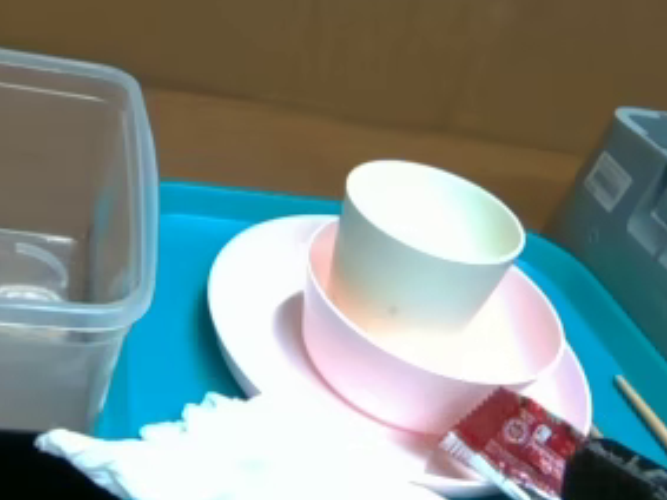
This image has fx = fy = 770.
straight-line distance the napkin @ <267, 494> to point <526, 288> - 19.3 cm
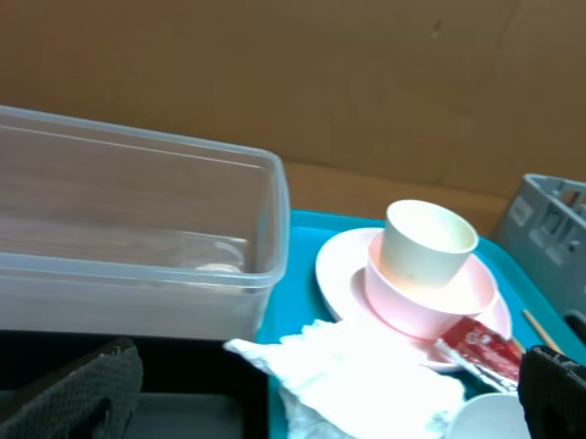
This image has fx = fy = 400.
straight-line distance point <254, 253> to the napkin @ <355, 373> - 17.4 cm
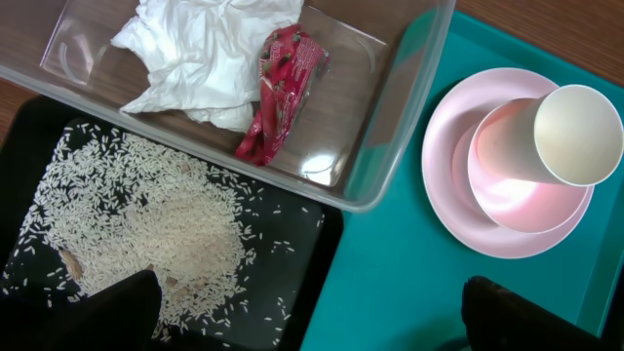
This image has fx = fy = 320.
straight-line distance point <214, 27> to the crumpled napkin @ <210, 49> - 1.7 cm
